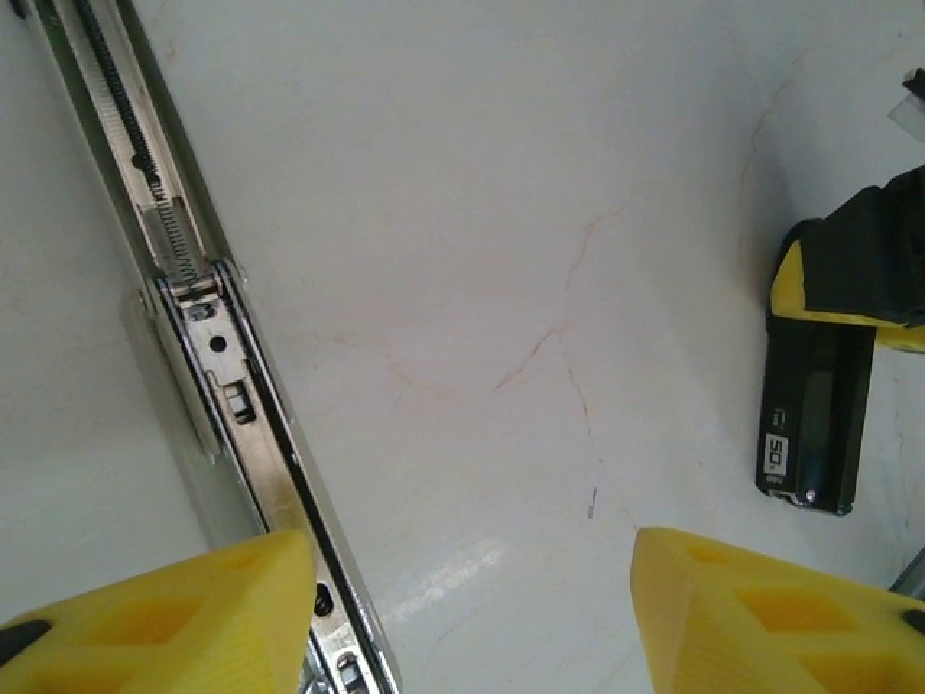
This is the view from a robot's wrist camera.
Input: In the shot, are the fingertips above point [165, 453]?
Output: No.
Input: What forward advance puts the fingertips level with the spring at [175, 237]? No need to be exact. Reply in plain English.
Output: Counting only the direction the gripper points, the spring at [175, 237] is ahead of the jaw tips by 7 cm.
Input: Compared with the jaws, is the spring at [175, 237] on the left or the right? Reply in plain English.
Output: To line up with the spring at [175, 237], the gripper must shift left.
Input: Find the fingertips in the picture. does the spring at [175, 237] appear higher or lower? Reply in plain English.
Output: The spring at [175, 237] is higher in the picture.
